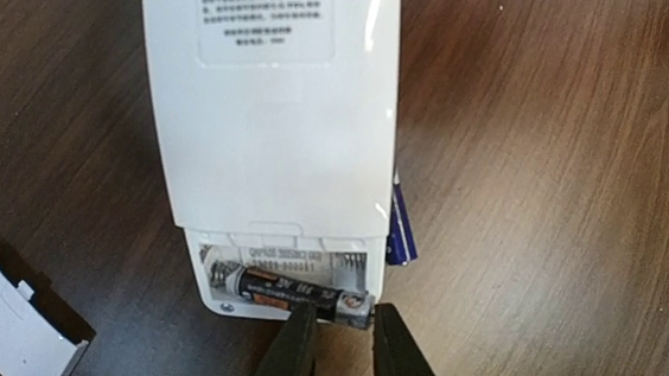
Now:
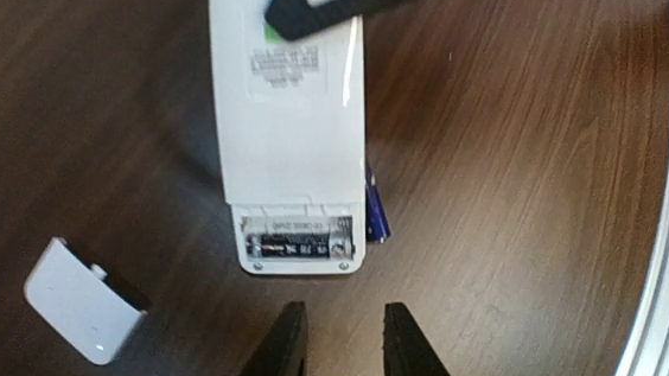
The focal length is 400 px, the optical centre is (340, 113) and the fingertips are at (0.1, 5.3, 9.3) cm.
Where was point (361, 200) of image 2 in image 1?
[382, 230]
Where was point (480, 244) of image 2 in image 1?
[531, 264]
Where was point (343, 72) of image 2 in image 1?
[364, 22]
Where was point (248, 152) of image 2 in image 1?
[202, 149]
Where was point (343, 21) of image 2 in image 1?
out of view
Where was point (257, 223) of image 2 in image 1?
[226, 249]
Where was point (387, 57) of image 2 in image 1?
[420, 3]
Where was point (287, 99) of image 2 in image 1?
[265, 64]
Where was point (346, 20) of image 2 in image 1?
out of view
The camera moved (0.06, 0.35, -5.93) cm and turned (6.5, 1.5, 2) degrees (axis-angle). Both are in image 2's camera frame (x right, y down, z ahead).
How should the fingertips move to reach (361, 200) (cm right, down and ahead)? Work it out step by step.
In image 1: (382, 230)
Lens distortion: small
Corrected for the turn = (382, 230) rotated by (-6.5, -1.5, -2) degrees = (378, 279)
Parallax in y = 279 - 200 = 79 px
Pixels from centre = 279 - 113 = 166 px
Depth = (focal length * move down - pixels from centre * move ahead) / parallax = (400 * 0.35 - 166 * (-5.93)) / 79 = (140 - (-984.38)) / 79 = 1124.38 / 79 = 14.2 cm
Right of the camera = (x - centre x) * depth / focal length = (361 - 340) * 14.2 / 400 = 0.7 cm
Down from the camera = (y - centre y) * depth / focal length = (200 - 113) * 14.2 / 400 = 3.1 cm
Offset = (right, down, depth) - fingertips = (0.7, 3.1, 14.2) - (0.1, 5.3, 9.3) = (0.6, -2.2, 4.9) cm
Between the fingers? no
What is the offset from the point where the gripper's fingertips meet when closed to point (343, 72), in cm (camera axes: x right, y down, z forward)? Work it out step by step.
In image 1: (364, 22)
Lens distortion: too large to triangulate
Depth: about 13.7 cm
Right of the camera = (x - centre x) * depth / focal length = (343 - 340) * 13.7 / 400 = 0.1 cm
Down from the camera = (y - centre y) * depth / focal length = (72 - 113) * 13.7 / 400 = -1.4 cm
Offset = (right, down, depth) - fingertips = (0.1, -1.4, 13.7) - (0.1, 5.3, 9.3) = (0.0, -6.7, 4.4) cm
Between the fingers? no
